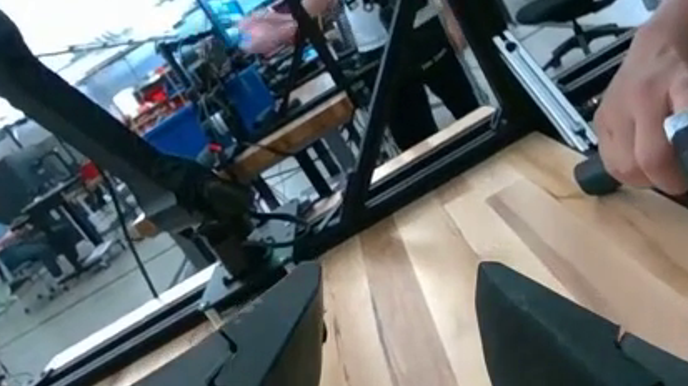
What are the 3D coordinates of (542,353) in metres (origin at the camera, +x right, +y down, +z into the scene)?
(0.029, 0.023, 0.076)

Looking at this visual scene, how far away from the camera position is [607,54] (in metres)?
0.607

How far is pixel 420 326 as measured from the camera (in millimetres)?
402

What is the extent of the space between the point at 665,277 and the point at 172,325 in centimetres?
53.7

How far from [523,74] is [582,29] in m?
2.862

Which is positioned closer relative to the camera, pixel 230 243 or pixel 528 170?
pixel 528 170

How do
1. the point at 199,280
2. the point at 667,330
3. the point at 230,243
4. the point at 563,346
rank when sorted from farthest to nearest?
the point at 199,280
the point at 230,243
the point at 667,330
the point at 563,346

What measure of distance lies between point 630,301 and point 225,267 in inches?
18.43

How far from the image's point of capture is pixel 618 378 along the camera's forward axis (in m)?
0.061

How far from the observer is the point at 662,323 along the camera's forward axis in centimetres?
28.1

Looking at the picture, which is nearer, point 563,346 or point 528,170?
point 563,346

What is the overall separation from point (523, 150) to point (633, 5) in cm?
258.8

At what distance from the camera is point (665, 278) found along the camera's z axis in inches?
12.04

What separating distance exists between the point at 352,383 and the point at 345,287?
14.6 cm

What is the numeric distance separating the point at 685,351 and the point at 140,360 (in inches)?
22.99

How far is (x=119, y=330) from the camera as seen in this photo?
2.396ft

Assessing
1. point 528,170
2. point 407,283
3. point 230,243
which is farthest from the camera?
point 230,243

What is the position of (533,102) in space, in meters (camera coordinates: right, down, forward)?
(0.202, -0.096, 0.567)

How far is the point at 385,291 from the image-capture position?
0.476 meters

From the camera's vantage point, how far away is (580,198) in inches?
16.88

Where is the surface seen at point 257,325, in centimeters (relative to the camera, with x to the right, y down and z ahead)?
(-1.2, 1.8, 7.5)

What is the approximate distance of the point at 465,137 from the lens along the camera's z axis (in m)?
0.643
